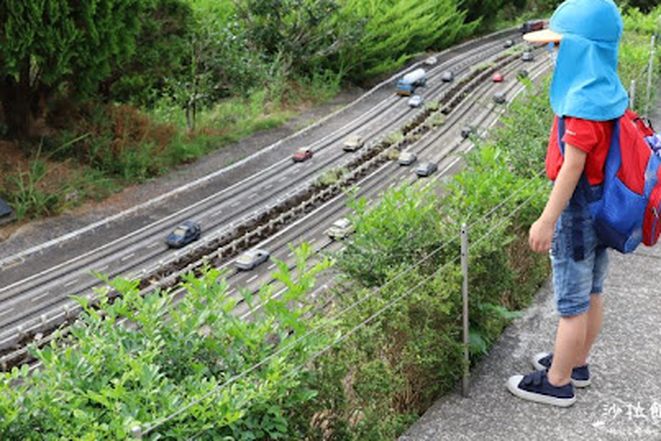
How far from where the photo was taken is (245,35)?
49.7 ft

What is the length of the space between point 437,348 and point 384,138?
9.19 meters

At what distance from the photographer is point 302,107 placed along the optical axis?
48.3 feet

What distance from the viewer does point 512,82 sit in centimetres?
1632

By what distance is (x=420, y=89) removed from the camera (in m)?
15.7

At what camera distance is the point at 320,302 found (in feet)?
14.1

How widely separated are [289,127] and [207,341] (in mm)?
10434

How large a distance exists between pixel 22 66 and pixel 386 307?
767 cm

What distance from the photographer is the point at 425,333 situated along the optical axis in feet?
13.0

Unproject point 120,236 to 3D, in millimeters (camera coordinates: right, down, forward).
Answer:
(-2266, 172, 9504)

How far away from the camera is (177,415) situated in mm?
2715

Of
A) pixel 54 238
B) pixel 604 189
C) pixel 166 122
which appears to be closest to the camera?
pixel 604 189

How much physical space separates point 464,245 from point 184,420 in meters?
1.76

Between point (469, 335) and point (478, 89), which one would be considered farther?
point (478, 89)

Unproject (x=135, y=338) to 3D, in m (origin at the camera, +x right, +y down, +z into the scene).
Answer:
(-0.70, 0.42, 3.17)

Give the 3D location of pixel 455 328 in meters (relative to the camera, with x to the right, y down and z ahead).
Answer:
(0.60, 0.52, 4.17)

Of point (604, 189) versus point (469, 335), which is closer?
point (604, 189)

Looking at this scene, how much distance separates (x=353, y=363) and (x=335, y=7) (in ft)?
43.2

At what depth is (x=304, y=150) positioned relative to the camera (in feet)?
40.0

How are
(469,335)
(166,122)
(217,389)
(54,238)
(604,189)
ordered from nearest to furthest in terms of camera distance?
1. (217,389)
2. (604,189)
3. (469,335)
4. (54,238)
5. (166,122)

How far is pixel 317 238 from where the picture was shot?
981 cm

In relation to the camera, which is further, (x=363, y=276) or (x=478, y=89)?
(x=478, y=89)

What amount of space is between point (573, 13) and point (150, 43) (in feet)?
28.6
